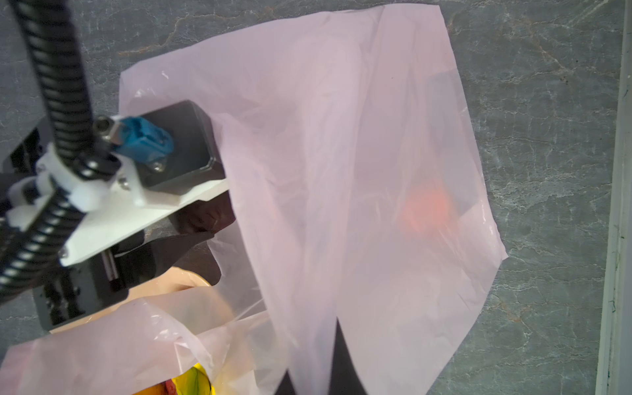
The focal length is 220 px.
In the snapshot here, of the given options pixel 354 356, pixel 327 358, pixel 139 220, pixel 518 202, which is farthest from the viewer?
pixel 518 202

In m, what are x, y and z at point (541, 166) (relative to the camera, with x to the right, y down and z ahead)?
(0.290, -0.032, 0.285)

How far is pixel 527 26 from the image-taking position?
0.970 feet

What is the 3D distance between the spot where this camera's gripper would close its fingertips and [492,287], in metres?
0.29

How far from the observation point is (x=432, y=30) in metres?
0.30

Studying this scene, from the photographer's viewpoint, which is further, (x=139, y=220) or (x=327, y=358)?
(x=139, y=220)

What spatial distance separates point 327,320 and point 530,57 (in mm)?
409

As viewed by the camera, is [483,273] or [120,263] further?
[483,273]

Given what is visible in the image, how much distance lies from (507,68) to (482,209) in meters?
0.18

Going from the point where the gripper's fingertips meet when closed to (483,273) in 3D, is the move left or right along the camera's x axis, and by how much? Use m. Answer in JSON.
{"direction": "right", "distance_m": 0.209}

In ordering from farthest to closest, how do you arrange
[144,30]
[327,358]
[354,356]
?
[144,30], [354,356], [327,358]

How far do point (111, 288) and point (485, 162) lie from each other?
14.92 inches

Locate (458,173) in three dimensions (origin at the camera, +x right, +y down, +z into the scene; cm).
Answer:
(18.1, -2.4, 28.3)

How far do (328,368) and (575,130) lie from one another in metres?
0.41

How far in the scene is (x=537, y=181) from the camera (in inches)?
11.18

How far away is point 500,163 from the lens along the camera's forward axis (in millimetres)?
288

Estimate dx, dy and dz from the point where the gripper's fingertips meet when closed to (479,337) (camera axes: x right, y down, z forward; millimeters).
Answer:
(203, 119, 182)

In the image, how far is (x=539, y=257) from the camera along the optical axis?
279 mm

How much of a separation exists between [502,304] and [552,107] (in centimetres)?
24.7

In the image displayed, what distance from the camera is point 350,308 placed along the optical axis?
27.2 cm

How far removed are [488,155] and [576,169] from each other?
10.9 centimetres

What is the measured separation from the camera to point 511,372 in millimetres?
273

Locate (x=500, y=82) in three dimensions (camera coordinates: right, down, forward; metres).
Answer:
(0.244, -0.137, 0.293)

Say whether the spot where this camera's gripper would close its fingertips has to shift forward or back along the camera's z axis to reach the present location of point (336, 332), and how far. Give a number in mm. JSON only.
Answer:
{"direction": "back", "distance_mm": 19}

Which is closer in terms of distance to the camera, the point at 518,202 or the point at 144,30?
the point at 518,202

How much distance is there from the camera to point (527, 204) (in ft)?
0.93

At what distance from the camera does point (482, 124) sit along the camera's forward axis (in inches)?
11.49
